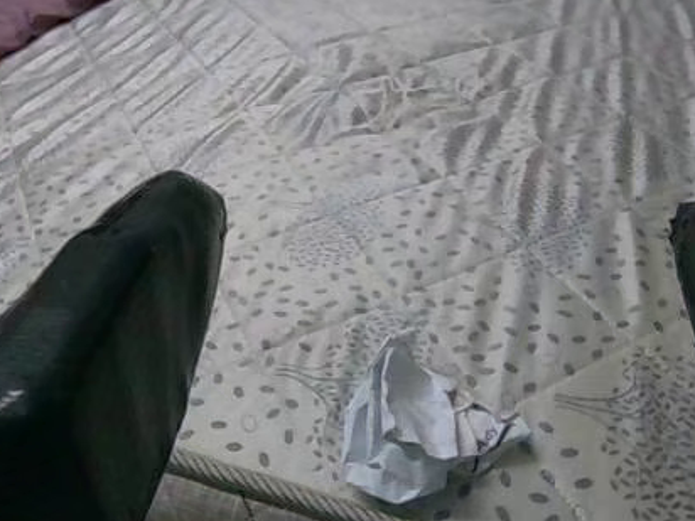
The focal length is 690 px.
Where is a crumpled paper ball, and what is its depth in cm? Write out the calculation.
Position in the image: (419, 425)
Edges: (352, 392), (471, 476)
Size in pixels = sqrt((471 - 352)^2 + (476 - 392)^2) = 146 px
Actual size ≈ 7.0 cm
Depth = focal length * actual size / size in pixels = 690 * 7.0 / 146 = 33.1 cm
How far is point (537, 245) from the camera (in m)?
0.466
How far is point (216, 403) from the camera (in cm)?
37.0
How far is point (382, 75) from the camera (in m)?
0.688
